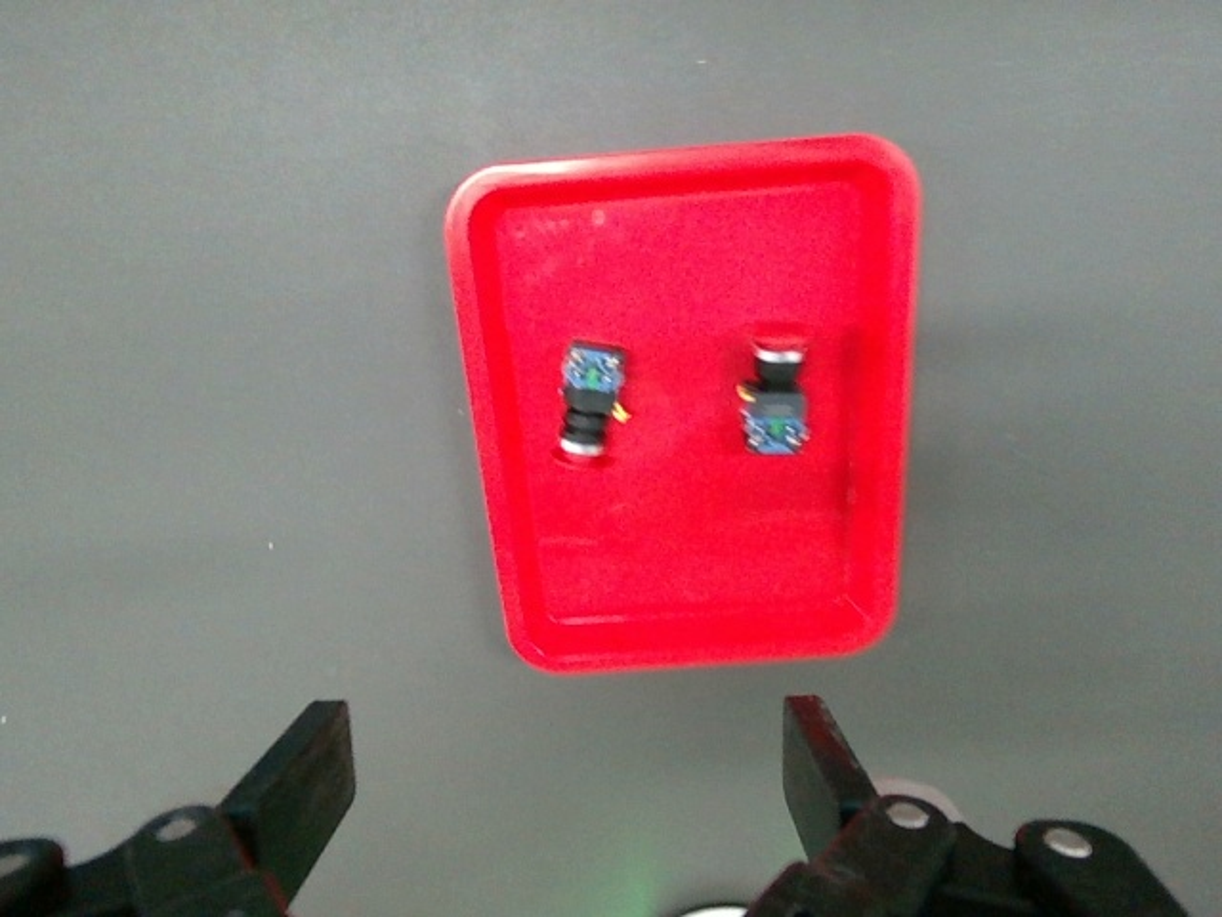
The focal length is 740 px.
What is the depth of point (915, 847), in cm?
9.8
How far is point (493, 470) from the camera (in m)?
0.47
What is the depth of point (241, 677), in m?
0.55
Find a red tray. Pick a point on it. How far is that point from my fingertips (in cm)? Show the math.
Where the fingertips would meet: at (570, 746), depth ≈ 16.4 cm
Red tray: at (684, 549), depth ≈ 51.2 cm
Forward = object depth − fingertip depth = 51.2 − 16.4 = 34.8 cm
Right of the fingertips ≈ 5.7 cm
Down from the fingertips ≈ -0.5 cm
Total distance = √(forward² + right² + down²) = √(34.8² + 5.7² + (-0.5)²) = 35.3 cm
